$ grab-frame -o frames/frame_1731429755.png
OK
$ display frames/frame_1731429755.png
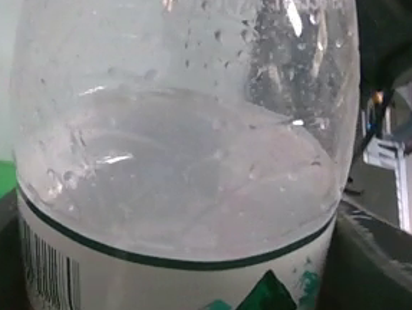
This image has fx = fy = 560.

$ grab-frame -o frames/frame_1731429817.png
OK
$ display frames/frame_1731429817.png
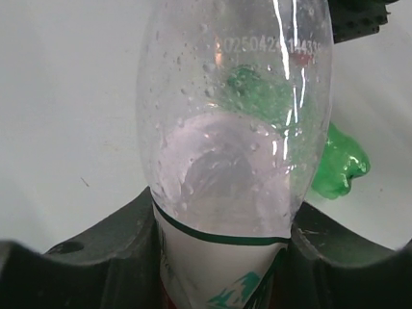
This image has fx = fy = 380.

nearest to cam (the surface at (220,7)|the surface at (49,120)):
The surface at (220,7).
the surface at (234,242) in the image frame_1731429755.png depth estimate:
3.5 inches.
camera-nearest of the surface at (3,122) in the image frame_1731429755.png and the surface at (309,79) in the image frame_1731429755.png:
The surface at (309,79) in the image frame_1731429755.png.
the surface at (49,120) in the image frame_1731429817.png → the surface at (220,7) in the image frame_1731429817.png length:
12.0 inches.
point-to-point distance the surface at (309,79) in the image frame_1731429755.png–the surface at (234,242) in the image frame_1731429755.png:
1.1 inches.
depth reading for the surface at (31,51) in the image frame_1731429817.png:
14.3 inches.
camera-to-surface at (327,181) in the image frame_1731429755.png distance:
3.9 inches.
